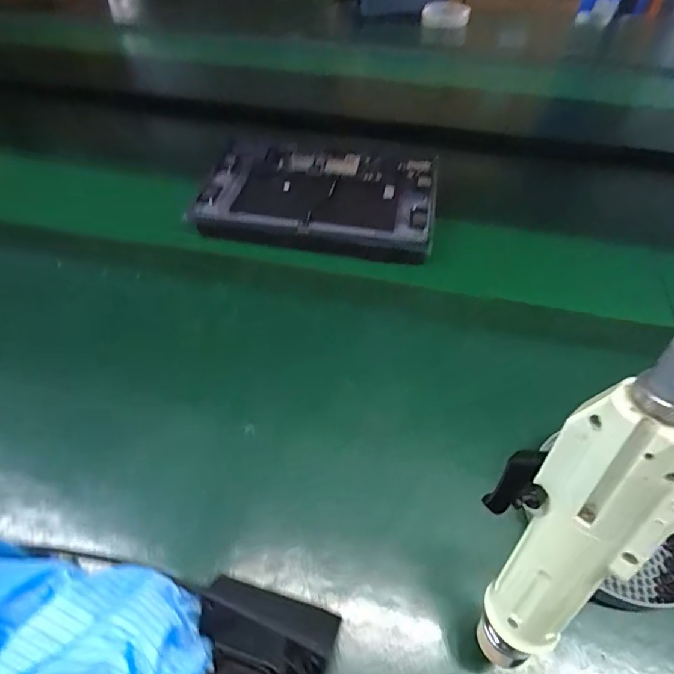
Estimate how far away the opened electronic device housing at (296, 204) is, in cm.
51.2
